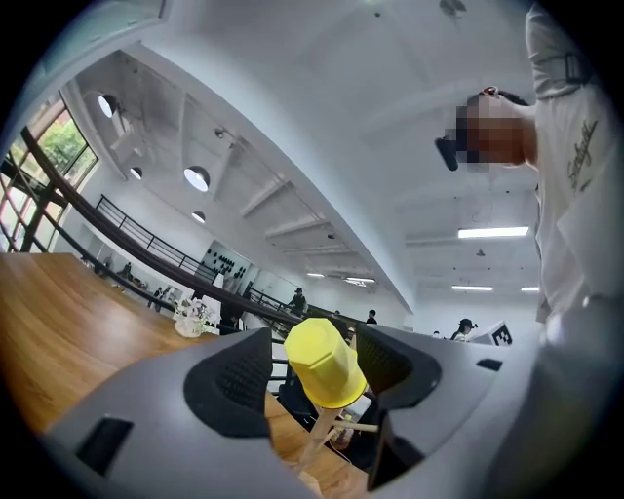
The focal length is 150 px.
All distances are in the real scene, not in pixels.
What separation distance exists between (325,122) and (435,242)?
3594 millimetres

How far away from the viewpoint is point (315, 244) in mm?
5794

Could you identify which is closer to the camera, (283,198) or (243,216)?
(283,198)

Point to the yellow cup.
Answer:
[325,363]

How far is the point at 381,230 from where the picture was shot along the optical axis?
2457 mm

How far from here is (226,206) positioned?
5.628m

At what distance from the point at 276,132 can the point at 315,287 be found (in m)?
7.397

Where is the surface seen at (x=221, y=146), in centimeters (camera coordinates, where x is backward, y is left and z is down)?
(-290.1, 234.2, -267.2)

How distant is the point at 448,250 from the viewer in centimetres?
308.7

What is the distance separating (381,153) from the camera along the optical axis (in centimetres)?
206.6

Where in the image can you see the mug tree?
(319,441)

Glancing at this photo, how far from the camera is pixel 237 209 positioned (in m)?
5.744

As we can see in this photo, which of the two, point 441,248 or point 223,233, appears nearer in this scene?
point 441,248

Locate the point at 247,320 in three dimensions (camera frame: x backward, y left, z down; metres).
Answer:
(-4.999, 2.533, 2.617)

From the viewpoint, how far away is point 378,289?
6010 mm

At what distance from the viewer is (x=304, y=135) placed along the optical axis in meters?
1.300

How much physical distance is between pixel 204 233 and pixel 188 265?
1.451 m

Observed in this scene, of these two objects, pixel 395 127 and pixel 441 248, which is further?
pixel 441 248

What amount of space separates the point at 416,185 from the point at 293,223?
3.888 metres
